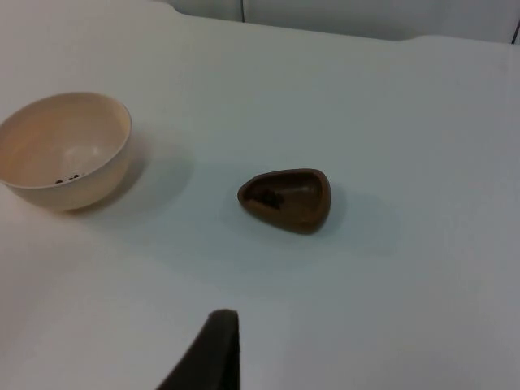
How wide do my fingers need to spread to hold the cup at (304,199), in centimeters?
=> 9.2 centimeters.
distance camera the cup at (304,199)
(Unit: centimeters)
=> 50.8 centimeters.
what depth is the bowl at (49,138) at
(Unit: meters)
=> 0.563 meters.
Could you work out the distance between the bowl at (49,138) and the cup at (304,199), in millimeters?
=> 296 millimeters.
